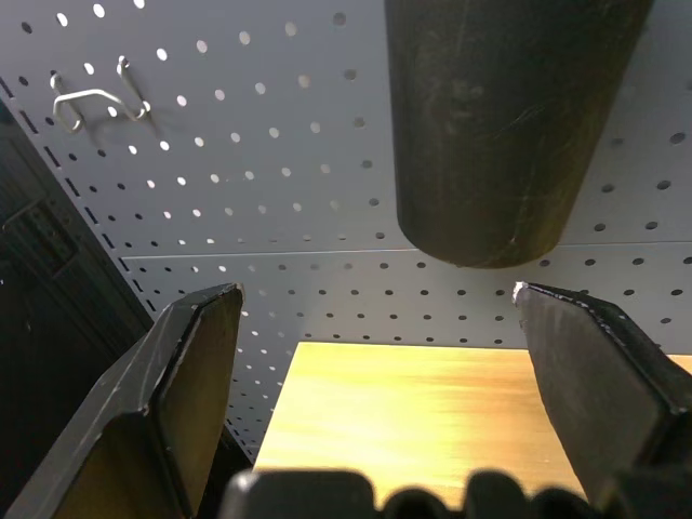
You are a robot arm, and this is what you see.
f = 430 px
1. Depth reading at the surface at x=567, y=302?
85 mm
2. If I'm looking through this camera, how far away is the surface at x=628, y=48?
112 mm
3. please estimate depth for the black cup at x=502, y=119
114 mm
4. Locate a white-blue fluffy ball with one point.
I can't tell, because I don't see any white-blue fluffy ball.
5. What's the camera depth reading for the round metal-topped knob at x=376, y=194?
I don't see the round metal-topped knob anywhere in the frame.
